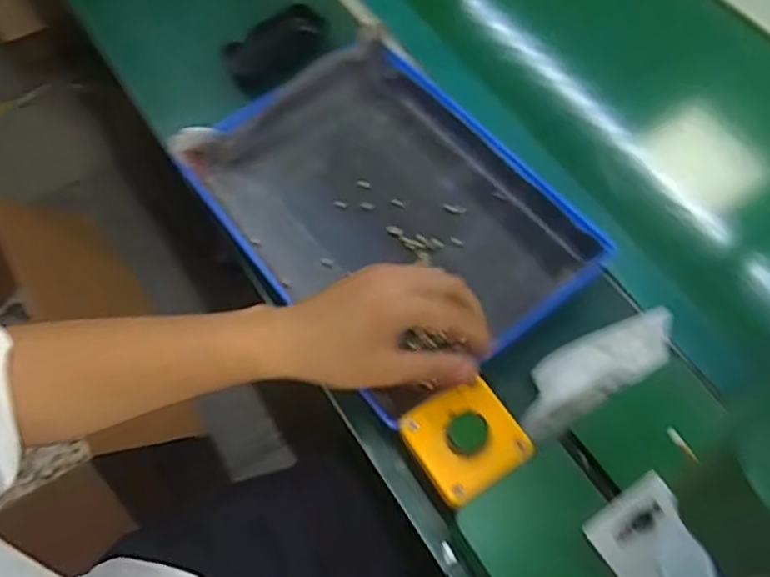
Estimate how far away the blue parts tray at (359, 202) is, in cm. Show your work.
Opposite edges: (258, 98), (523, 334)
Real size: about 31.3 cm
Size in the image = sqrt((523 - 258)^2 + (334 - 98)^2) = 355 px
Focal length: about 630 px
Depth = focal length * real size / size in the image = 630 * 31.3 / 355 = 55.5 cm
